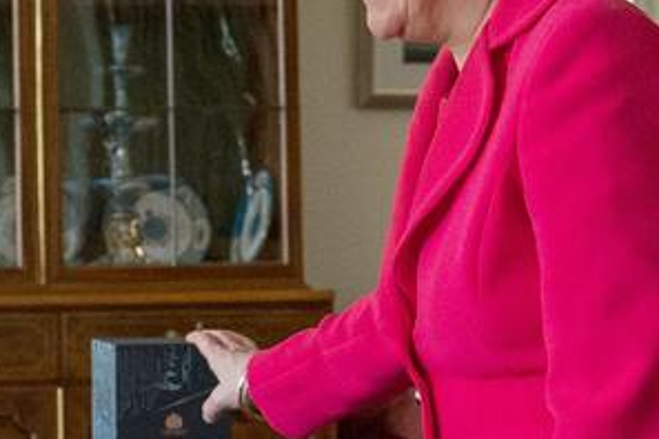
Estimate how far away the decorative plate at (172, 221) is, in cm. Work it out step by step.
Edge pixels: (160, 177), (160, 264)
True size ≈ 19.7 cm
Size in pixels = 264 − 177 = 87 px
Focal length ≈ 2150 px
Depth = focal length × true size ÷ size in pixels = 2150 × 19.7 ÷ 87 = 486.8 cm
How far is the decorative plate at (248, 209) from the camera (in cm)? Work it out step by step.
Edge pixels: (266, 168), (242, 263)
True size ≈ 22.0 cm
Size in pixels = √((266 − 242)² + (263 − 168)²) = 98 px
Depth = focal length × true size ÷ size in pixels = 2150 × 22.0 ÷ 98 = 482.7 cm
